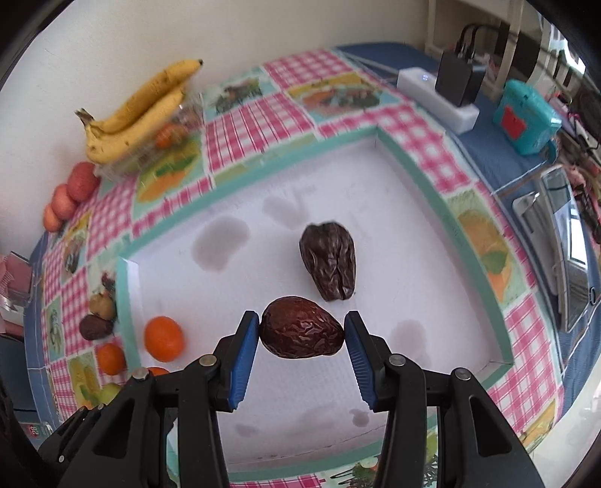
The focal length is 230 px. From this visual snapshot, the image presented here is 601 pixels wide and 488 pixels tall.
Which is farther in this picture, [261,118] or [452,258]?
[261,118]

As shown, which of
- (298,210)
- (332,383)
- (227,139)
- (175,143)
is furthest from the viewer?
(175,143)

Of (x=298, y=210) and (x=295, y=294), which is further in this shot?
(x=298, y=210)

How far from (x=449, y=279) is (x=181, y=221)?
0.789ft

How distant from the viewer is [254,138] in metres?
0.229

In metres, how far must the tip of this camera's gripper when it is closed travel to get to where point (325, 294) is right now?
0.032

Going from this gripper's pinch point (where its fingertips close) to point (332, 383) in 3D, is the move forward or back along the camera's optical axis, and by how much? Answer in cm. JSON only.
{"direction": "forward", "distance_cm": 1.9}

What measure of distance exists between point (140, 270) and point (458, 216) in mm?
325

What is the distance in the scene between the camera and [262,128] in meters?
0.232

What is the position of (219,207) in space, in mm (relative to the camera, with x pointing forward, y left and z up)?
(202, 75, 47)

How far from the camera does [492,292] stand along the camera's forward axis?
0.120 m

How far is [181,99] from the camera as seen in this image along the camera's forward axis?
0.229 metres

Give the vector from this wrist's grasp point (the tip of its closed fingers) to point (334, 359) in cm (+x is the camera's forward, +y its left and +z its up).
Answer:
(2.4, -2.4, -3.6)

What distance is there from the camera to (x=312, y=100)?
24.1 cm

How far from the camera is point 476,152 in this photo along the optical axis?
0.600 ft

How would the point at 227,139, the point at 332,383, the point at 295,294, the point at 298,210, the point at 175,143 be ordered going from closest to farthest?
the point at 332,383 → the point at 295,294 → the point at 298,210 → the point at 227,139 → the point at 175,143

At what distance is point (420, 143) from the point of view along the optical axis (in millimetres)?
195

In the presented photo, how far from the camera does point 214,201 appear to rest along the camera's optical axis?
0.194 m

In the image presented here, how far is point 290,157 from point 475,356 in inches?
8.95

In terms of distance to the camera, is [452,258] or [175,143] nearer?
[452,258]

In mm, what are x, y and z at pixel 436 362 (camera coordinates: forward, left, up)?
(138, -103, -78)

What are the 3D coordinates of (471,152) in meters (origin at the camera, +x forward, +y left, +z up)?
(0.183, -0.191, 0.117)

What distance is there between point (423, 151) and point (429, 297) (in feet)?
0.484

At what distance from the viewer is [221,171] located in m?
0.221

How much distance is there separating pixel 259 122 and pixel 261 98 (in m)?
0.078

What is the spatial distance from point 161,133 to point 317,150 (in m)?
0.215

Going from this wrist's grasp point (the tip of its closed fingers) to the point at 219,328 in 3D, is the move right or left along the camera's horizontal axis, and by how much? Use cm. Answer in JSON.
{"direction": "left", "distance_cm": 6.6}
